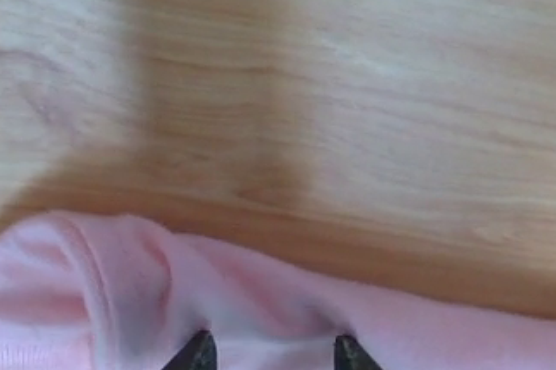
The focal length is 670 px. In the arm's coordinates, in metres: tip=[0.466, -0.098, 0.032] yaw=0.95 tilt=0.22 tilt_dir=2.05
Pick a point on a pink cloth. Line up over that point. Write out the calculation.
Pink cloth: pixel (73, 305)
Going straight down, the gripper lands at: (270, 323)
Gap right in the picture ≈ -0.044 m
Gap up in the picture ≈ 0.005 m
Picture right, in the arm's axes = (cos(yaw), sin(yaw)) = (cos(0.95), sin(0.95)) = (0.582, 0.813)
Picture up, in the arm's axes = (-sin(yaw), cos(yaw)) = (-0.813, 0.582)
Move = gap right * picture right + gap up * picture up = -0.044 * (0.582, 0.813) + 0.005 * (-0.813, 0.582) = (-0.030, -0.033) m
New position = tip + move = (0.466, -0.098) + (-0.030, -0.033) = (0.436, -0.131) m
Distance to move = sqrt((-0.030)^2 + (-0.033)^2) = 0.045 m
Lined up before moving (within 0.02 m)? 0.045 >= 0.02, so no
